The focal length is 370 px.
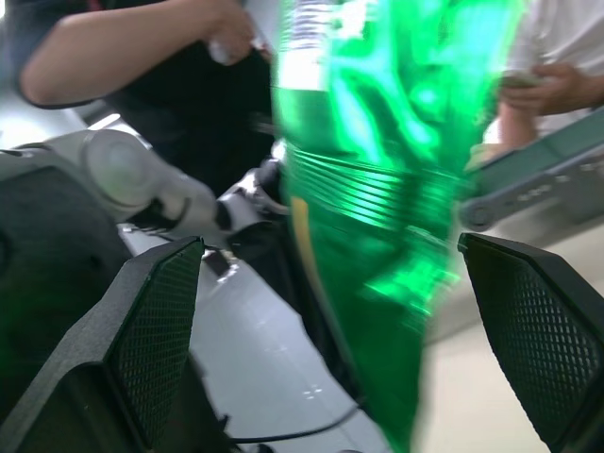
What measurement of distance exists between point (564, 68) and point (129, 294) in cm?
87.4

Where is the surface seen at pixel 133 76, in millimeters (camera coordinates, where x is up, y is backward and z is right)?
(217, -537, -240)

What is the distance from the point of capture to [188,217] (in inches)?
13.91

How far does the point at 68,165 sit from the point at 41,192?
0.041m

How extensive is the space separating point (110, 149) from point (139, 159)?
0.024 meters

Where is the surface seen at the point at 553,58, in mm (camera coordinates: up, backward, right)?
(321, -704, 486)

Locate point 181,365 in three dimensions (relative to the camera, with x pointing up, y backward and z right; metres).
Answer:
(-0.031, -0.081, -0.026)

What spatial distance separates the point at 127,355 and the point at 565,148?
45.7 centimetres

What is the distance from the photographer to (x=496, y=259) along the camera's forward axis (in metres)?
0.086

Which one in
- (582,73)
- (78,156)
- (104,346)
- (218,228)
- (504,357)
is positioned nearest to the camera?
(104,346)

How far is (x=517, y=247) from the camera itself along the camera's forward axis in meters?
0.082

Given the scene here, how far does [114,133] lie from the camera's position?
29.2 centimetres

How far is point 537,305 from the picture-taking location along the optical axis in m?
0.072

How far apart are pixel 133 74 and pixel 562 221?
580 millimetres

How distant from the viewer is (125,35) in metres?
0.497

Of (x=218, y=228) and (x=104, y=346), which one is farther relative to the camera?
(x=218, y=228)

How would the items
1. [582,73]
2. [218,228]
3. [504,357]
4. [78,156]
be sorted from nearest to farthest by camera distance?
[504,357]
[78,156]
[218,228]
[582,73]

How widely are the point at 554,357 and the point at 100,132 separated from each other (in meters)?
0.309

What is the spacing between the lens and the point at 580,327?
6.1 cm

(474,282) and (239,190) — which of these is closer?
(474,282)

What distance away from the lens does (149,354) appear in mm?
68

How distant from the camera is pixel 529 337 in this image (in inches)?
2.88
